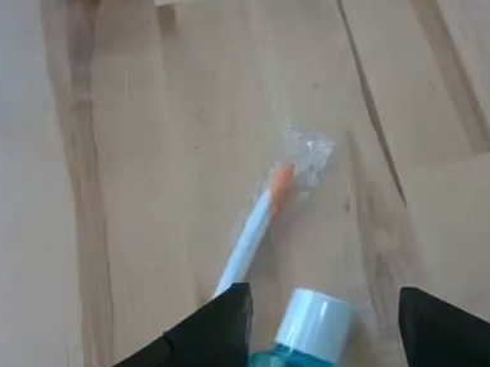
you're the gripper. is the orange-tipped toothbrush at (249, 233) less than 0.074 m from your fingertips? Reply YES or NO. YES.
